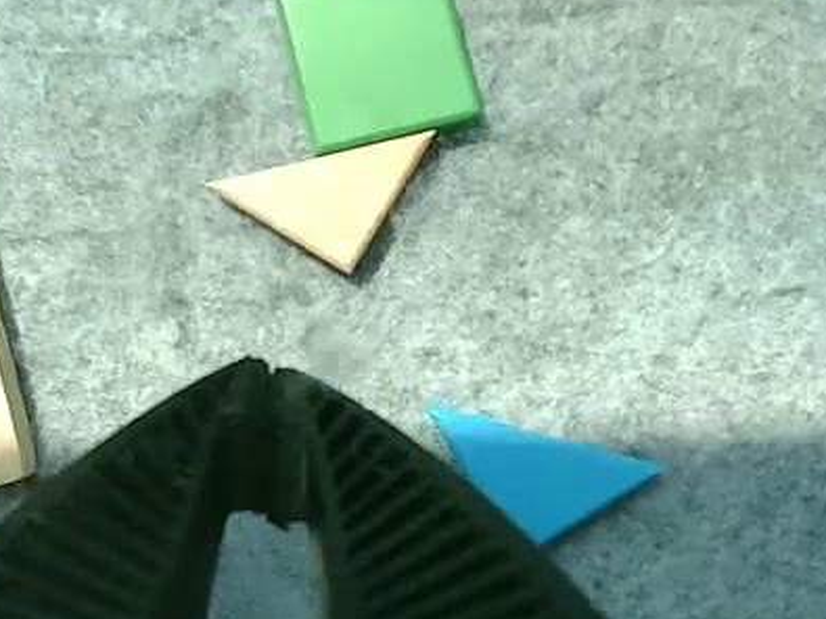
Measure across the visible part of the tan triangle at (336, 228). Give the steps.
Real size ≈ 2.4 cm
Opposite edges: (320, 158), (347, 272)
Size in pixels = √((347 − 320)² + (272 − 158)²) = 117 px
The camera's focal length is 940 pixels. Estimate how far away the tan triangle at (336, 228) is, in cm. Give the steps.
Depth = focal length × real size ÷ size in pixels = 940 × 2.4 ÷ 117 = 19.3 cm
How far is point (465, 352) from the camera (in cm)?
19.9
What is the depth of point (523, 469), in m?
0.19
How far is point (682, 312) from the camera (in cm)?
19.8
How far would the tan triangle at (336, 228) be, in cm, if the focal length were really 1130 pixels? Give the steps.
Depth = focal length × real size ÷ size in pixels = 1130 × 2.4 ÷ 117 = 23.2 cm
